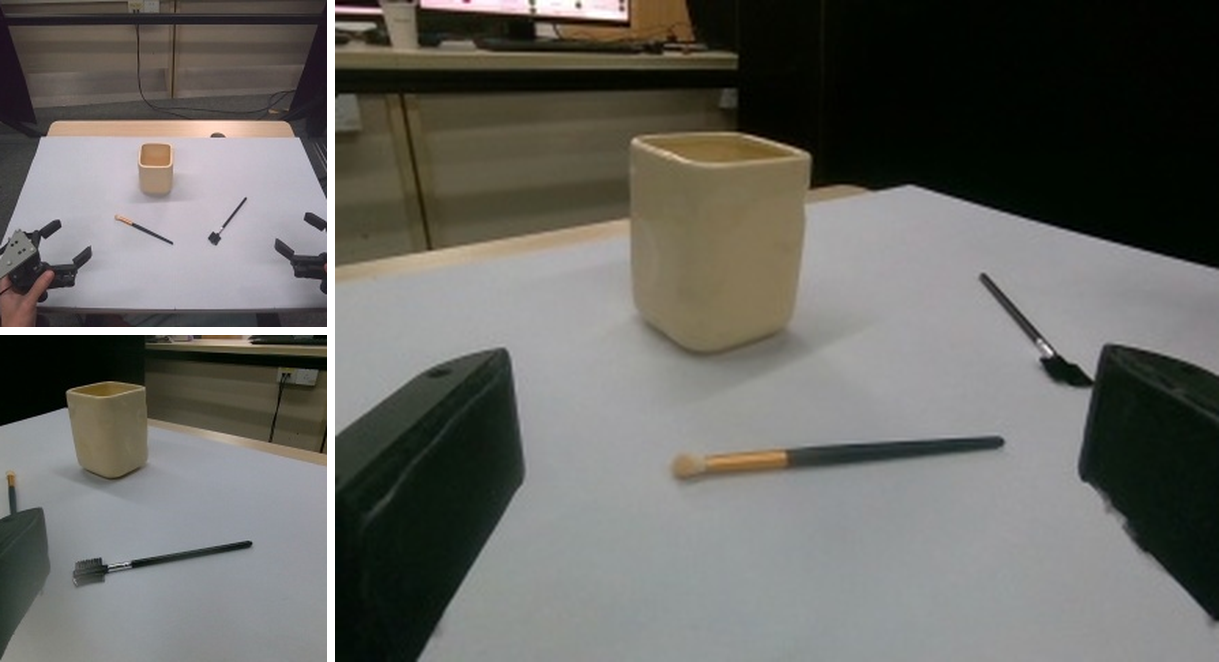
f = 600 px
**What's the distance between the cream square cup at pixel <718, 238> and the spot at <996, 224>?
[A] 24.4 centimeters [B] 43.3 centimeters [C] 13.7 centimeters [D] 7.7 centimeters**
B

**Would the spot at <966, 249> be farther from the viewpoint than the cream square cup at pixel <718, 238>?
[A] Yes [B] No**
A

**Which is further into the scene, the spot at <918, 327> or the spot at <499, 149>?
[A] the spot at <918, 327> [B] the spot at <499, 149>**
B

**What depth would a depth sensor at the camera report for the spot at <808, 616>?
[A] 13.4 centimeters [B] 19.8 centimeters**
B

**Let me know the depth of the spot at <659, 214>.
[A] 176.3 centimeters [B] 99.0 centimeters [C] 31.2 centimeters [D] 55.6 centimeters**
C

**Report the depth value at the spot at <805, 420>.
[A] 137.4 centimeters [B] 82.6 centimeters [C] 29.8 centimeters [D] 49.6 centimeters**
C

